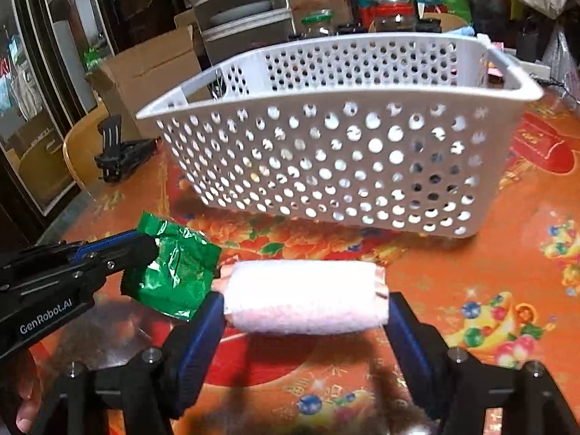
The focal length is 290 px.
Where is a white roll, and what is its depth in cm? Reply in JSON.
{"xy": [282, 297], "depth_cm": 10.9}
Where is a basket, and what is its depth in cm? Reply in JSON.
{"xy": [391, 130], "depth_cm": 14.5}
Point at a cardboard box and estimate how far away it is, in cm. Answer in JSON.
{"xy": [131, 79], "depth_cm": 43.1}
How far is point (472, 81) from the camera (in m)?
0.246
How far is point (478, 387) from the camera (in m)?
0.054
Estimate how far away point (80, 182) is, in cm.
51.8
